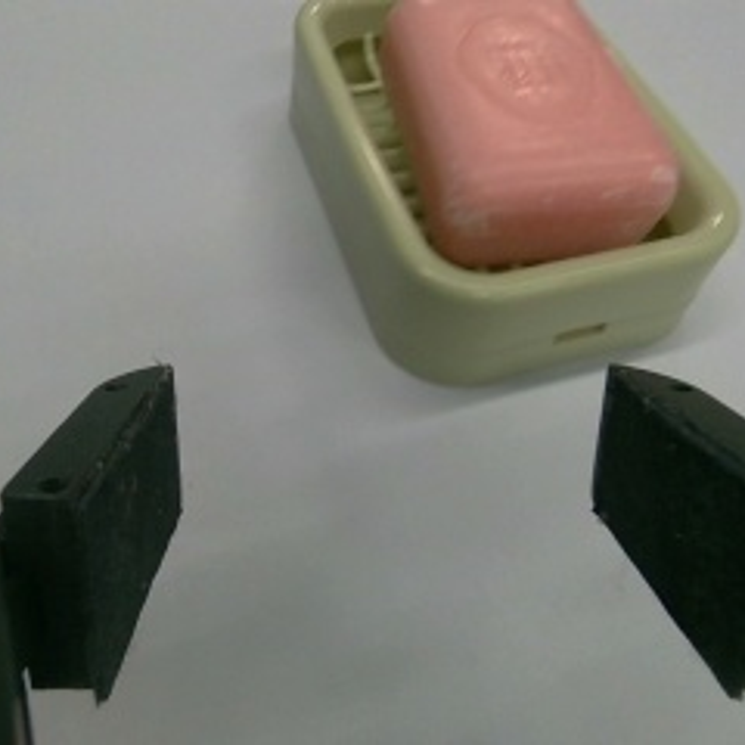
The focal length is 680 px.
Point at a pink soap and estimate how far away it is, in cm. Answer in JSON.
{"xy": [541, 159], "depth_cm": 14.5}
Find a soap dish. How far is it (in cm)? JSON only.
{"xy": [470, 327], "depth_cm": 14.9}
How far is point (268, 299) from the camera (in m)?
0.18
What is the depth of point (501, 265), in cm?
15.7
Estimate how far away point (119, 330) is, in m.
0.17
